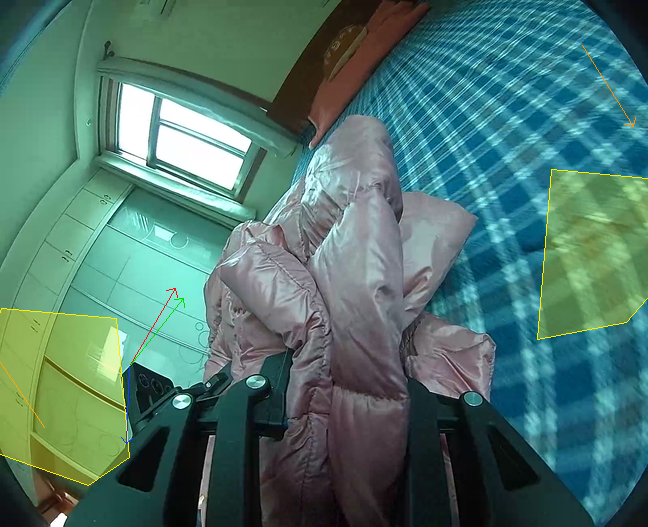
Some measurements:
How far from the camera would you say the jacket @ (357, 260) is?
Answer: 0.099 meters.
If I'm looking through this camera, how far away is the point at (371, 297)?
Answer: 0.090 meters.
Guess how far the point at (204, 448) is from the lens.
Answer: 0.063 meters.
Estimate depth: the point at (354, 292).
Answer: 0.094 meters.
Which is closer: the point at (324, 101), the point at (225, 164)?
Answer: The point at (324, 101).
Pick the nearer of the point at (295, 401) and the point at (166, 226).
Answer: The point at (295, 401).
